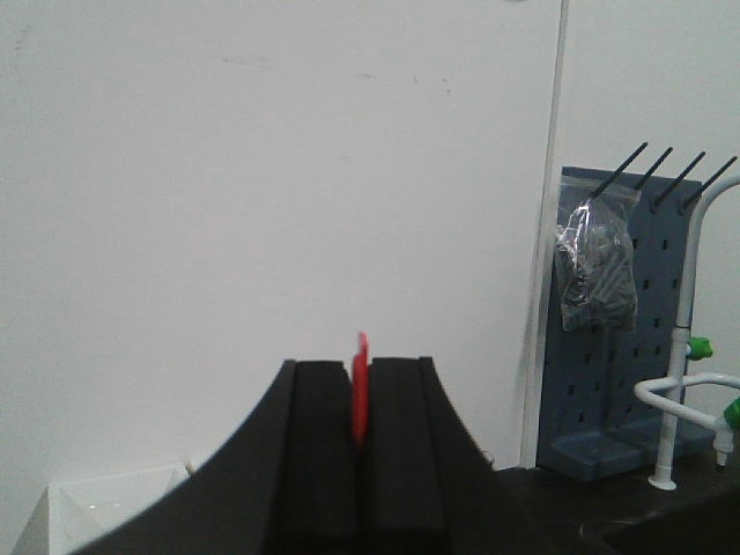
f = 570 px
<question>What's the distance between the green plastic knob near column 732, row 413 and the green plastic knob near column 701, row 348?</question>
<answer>236 mm</answer>
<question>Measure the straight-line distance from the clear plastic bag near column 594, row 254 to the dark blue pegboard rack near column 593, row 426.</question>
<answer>366 mm</answer>
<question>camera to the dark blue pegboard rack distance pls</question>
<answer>1142 mm</answer>
